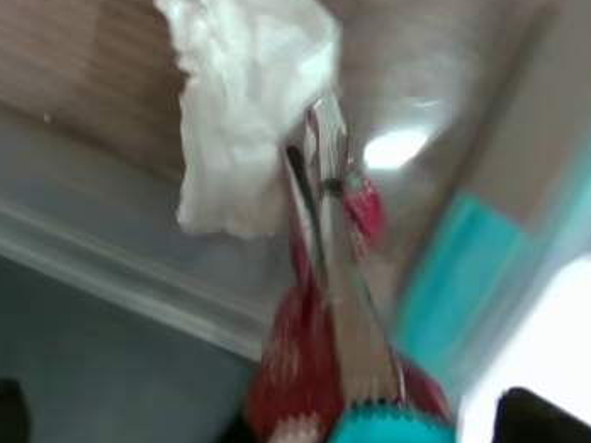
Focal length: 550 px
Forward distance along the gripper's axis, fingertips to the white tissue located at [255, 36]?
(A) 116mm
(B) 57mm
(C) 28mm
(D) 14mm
(A) 116mm
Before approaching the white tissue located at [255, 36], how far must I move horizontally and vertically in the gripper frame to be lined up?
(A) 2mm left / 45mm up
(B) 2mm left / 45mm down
(A) 2mm left / 45mm up
